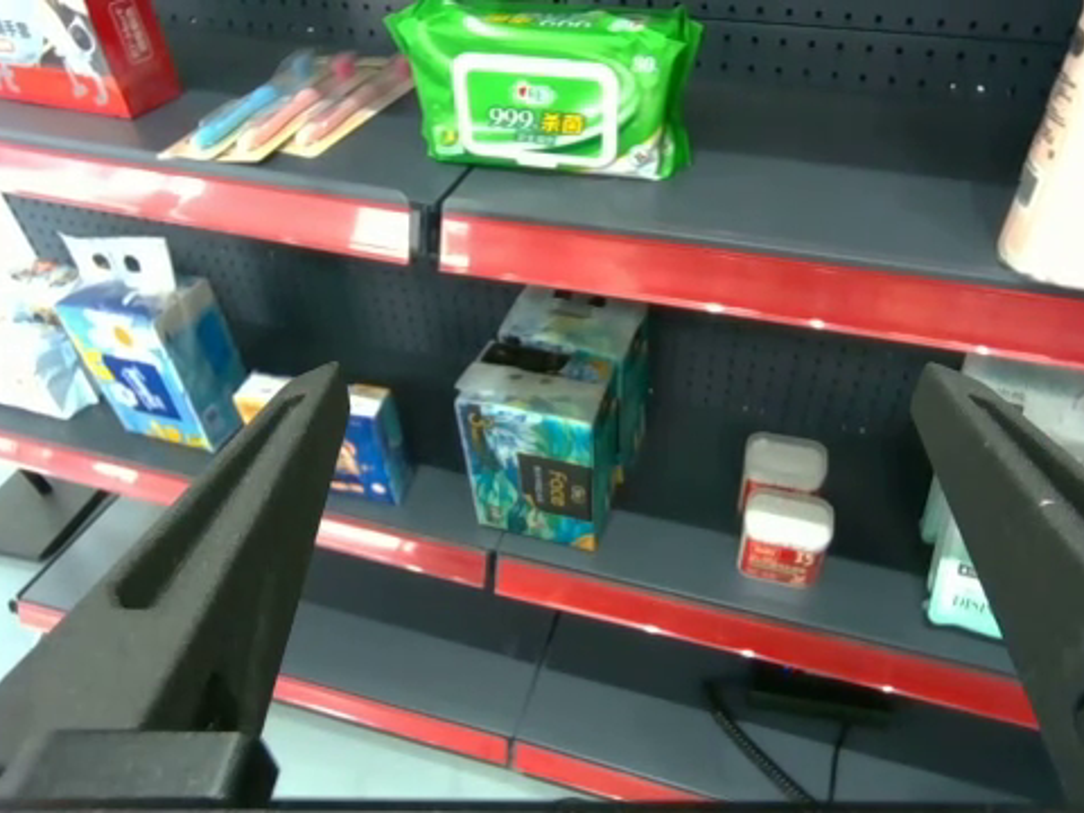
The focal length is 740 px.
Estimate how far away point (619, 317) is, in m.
0.762
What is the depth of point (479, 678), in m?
1.017
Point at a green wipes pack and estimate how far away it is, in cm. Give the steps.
Position in the image: (547, 80)
Endpoints: (415, 82), (679, 94)
Span in pixels = √((679 - 415)² + (94 - 82)²) = 264 px
Physical span ≈ 18.4 cm
Distance from the camera = focal length × physical span / span in pixels = 740 × 18.4 / 264 = 51.6 cm
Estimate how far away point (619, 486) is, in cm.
83.3
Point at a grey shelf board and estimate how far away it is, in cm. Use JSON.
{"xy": [378, 168], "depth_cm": 55.0}
